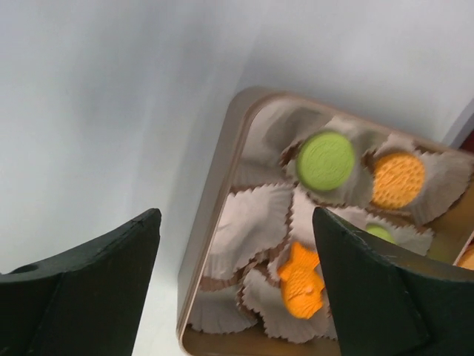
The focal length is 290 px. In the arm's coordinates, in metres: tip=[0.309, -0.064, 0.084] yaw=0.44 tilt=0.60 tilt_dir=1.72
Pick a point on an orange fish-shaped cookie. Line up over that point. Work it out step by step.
Orange fish-shaped cookie: at (301, 285)
Going straight down, the gripper lands at: (232, 206)
Error right in the image ≈ 0.061 m
Error up in the image ≈ -0.088 m
Image right, in the arm's axes = (cos(yaw), sin(yaw)) = (cos(0.44), sin(0.44)) = (0.905, 0.426)
Image up, in the arm's axes = (-sin(yaw), cos(yaw)) = (-0.426, 0.905)
Move = error right × image right + error up × image up = 0.061 × (0.905, 0.426) + (-0.088) × (-0.426, 0.905) = (0.093, -0.054) m
New position = tip + move = (0.309, -0.064) + (0.093, -0.054) = (0.402, -0.118) m
Distance to move = √(0.093² + (-0.054)²) = 0.108 m
Lined up to begin with (within 0.02 m)? 0.108 ≥ 0.02, so no
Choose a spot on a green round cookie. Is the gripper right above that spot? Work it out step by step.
Green round cookie: at (326, 157)
Going straight down, the gripper lands at: (232, 206)
Error right in the image ≈ 0.078 m
Error up in the image ≈ 0.013 m
Image right, in the arm's axes = (cos(yaw), sin(yaw)) = (cos(0.44), sin(0.44)) = (0.905, 0.426)
Image up, in the arm's axes = (-sin(yaw), cos(yaw)) = (-0.426, 0.905)
Move = error right × image right + error up × image up = 0.078 × (0.905, 0.426) + 0.013 × (-0.426, 0.905) = (0.065, 0.045) m
New position = tip + move = (0.309, -0.064) + (0.065, 0.045) = (0.374, -0.019) m
Distance to move = √(0.065² + 0.045²) = 0.079 m
Lined up (within 0.02 m)? 0.079 ≥ 0.02, so no
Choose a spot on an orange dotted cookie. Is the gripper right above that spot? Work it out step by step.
Orange dotted cookie: at (401, 173)
Going straight down, the gripper lands at: (232, 206)
Error right in the image ≈ 0.141 m
Error up in the image ≈ -0.003 m
Image right, in the arm's axes = (cos(yaw), sin(yaw)) = (cos(0.44), sin(0.44)) = (0.905, 0.426)
Image up, in the arm's axes = (-sin(yaw), cos(yaw)) = (-0.426, 0.905)
Move = error right × image right + error up × image up = 0.141 × (0.905, 0.426) + (-0.003) × (-0.426, 0.905) = (0.129, 0.057) m
New position = tip + move = (0.309, -0.064) + (0.129, 0.057) = (0.438, -0.007) m
Distance to move = √(0.129² + 0.057²) = 0.141 m
Lined up (within 0.02 m)? 0.141 ≥ 0.02, so no
